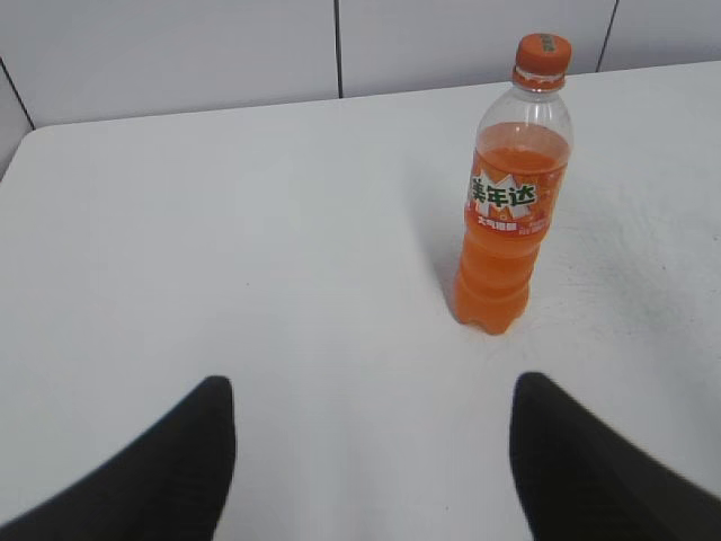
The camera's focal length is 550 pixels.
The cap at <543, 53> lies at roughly 32 centimeters from the camera.
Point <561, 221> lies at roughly 56 centimeters from the camera.
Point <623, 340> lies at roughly 45 centimeters from the camera.
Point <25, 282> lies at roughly 51 centimeters from the camera.
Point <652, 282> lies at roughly 50 centimeters from the camera.
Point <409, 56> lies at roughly 76 centimeters from the camera.
